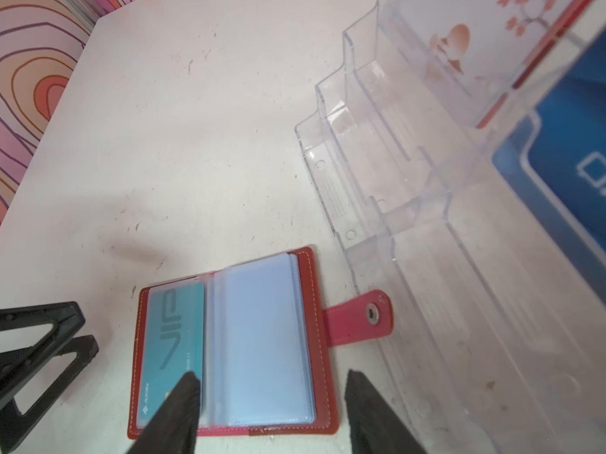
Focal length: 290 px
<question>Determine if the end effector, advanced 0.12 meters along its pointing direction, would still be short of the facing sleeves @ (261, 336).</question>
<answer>nope</answer>
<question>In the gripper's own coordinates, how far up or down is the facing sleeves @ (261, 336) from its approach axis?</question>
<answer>The TCP, moving up or down in the gripper frame to center on the facing sleeves @ (261, 336), needs to go 0.067 meters down.</answer>
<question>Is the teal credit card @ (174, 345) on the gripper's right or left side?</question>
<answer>Hmm, left.</answer>
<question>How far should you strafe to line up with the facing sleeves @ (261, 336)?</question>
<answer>For the facing sleeves @ (261, 336): 0.003 meters to the left.</answer>
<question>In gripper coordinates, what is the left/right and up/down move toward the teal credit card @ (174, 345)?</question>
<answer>In the tool frame, pointing the fingers straight at the teal credit card @ (174, 345) calls for a shift of 0.069 meters to the left and 0.091 meters down.</answer>
